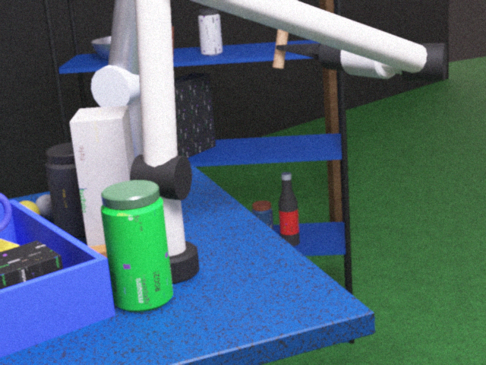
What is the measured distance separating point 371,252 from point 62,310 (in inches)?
96.63

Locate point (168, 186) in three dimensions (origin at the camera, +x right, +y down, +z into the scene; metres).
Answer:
(-0.093, 0.005, 1.052)

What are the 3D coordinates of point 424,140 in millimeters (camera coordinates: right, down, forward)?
(1014, -236, 4719)

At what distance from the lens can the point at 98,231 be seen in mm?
1194

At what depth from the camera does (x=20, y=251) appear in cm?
104.2

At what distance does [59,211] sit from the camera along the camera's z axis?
4.137 feet

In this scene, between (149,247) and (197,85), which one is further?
(197,85)

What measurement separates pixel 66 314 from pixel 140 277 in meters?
0.095

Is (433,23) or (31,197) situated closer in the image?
(31,197)

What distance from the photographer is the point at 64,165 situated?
4.057 ft

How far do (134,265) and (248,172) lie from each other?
3.417 meters

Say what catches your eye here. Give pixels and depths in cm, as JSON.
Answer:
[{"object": "cylinder", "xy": [280, 53], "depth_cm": 153.1}]

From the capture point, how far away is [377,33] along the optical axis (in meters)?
1.218

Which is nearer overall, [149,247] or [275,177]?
[149,247]

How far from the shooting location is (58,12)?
4.022m

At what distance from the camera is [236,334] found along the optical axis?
3.138ft

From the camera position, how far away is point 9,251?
1045 mm

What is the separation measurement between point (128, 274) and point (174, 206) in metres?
0.119
